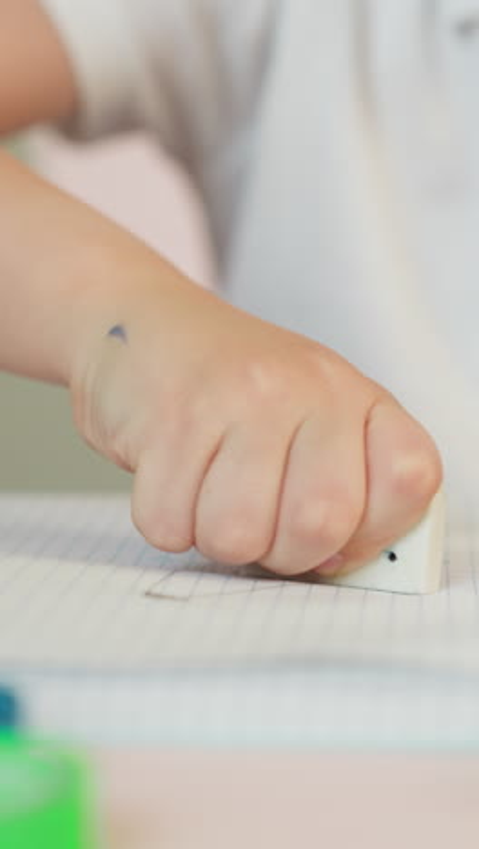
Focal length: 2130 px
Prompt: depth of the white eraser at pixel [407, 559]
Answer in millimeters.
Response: approximately 388 mm

